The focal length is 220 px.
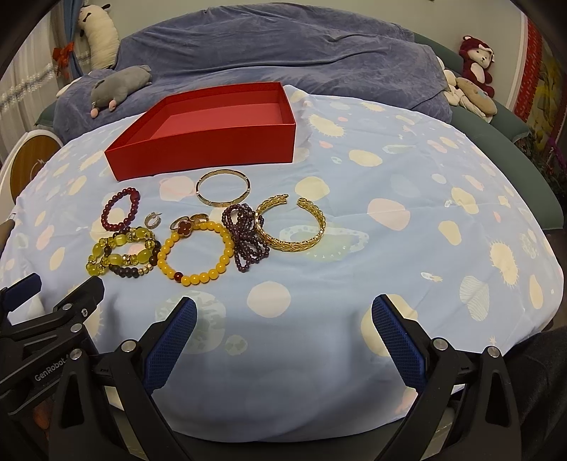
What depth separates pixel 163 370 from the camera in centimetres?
6.8

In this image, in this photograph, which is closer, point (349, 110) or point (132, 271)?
point (132, 271)

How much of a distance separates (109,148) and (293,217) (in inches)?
10.03

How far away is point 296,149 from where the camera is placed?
26.2cm

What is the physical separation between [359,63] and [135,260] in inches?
54.07

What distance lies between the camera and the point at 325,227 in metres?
0.19

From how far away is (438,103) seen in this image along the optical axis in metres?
0.80

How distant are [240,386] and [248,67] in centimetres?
129.4

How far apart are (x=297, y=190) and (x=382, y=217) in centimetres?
8.8

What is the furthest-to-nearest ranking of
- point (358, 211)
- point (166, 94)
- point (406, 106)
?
point (406, 106) → point (166, 94) → point (358, 211)

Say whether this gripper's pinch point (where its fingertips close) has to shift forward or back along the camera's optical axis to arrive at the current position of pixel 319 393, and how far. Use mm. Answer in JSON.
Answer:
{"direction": "back", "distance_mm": 23}

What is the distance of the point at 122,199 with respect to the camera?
209mm

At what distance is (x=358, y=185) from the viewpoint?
0.22 meters

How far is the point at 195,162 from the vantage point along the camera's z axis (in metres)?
0.23

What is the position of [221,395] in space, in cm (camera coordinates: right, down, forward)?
(-3.8, 9.5, 10.4)

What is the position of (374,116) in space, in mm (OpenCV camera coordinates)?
(188, -254, 380)

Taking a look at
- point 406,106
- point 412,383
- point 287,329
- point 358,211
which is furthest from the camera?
point 406,106

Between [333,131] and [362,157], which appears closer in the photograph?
[362,157]

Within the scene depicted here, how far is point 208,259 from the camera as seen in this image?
16.4 centimetres

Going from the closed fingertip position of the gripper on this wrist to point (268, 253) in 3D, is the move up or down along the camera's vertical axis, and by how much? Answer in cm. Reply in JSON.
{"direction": "up", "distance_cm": 2.6}

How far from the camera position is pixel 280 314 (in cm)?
13.9

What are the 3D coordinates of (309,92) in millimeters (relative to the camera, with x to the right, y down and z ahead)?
(107, -620, 784)

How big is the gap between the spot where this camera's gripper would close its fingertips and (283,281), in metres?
0.03

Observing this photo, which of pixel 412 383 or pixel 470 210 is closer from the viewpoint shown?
pixel 412 383

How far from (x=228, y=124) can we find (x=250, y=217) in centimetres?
22.8

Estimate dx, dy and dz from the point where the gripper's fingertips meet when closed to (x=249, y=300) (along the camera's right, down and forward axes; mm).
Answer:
(-25, 5, 15)

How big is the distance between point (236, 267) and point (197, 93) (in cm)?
39.0
